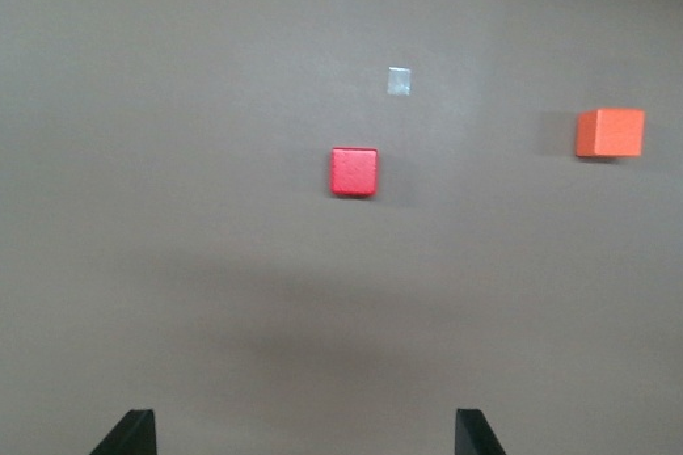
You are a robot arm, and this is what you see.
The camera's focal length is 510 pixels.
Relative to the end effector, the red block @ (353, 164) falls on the right.
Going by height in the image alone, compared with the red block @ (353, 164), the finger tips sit lower.
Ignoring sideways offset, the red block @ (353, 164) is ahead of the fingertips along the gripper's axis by 38.9 cm.
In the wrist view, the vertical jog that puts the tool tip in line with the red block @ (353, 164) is 9.7 cm up.
